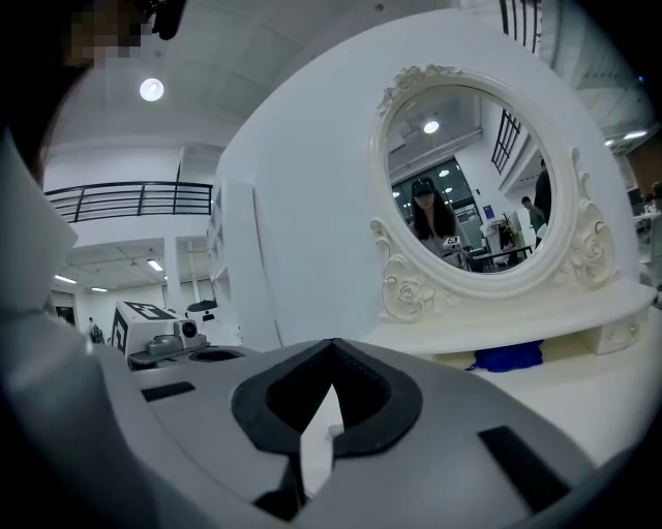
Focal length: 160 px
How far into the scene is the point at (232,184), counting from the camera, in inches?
39 in
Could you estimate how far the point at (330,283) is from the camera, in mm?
651 mm
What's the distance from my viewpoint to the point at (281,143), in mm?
821 mm
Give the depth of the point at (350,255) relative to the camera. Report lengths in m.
0.57 m
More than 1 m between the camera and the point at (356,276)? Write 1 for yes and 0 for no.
0
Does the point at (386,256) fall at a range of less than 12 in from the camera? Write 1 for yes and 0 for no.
0
